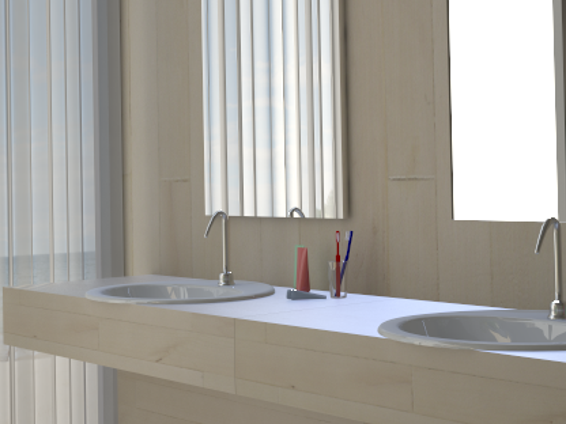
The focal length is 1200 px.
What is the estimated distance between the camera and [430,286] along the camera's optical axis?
10.00 ft

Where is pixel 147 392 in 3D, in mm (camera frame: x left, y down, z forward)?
(426, 567, 3867)

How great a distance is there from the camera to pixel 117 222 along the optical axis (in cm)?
407

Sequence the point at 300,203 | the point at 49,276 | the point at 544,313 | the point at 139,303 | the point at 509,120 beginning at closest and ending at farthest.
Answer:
the point at 544,313
the point at 509,120
the point at 139,303
the point at 300,203
the point at 49,276

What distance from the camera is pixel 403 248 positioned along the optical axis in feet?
10.2

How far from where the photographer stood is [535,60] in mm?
2755

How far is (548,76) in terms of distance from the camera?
8.95 feet

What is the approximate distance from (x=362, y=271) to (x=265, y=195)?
0.44 meters

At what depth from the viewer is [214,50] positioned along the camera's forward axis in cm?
371

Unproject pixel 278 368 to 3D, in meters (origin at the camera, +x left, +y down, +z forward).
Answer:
(0.01, 0.34, 2.68)

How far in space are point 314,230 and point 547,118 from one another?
880 millimetres

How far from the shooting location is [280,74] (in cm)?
346

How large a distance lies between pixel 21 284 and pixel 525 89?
187 centimetres

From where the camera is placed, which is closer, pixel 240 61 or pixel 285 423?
pixel 285 423

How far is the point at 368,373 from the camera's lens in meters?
2.45

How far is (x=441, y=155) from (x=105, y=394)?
1.66 metres

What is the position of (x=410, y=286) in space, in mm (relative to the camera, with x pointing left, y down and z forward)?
(-328, 190, 3106)

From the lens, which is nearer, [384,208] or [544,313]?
[544,313]

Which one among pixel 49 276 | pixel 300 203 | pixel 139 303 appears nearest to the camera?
pixel 139 303

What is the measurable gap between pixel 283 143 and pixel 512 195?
0.84 m

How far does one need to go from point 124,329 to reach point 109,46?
123cm

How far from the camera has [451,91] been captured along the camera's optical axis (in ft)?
9.74

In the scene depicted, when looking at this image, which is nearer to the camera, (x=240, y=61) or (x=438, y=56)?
(x=438, y=56)
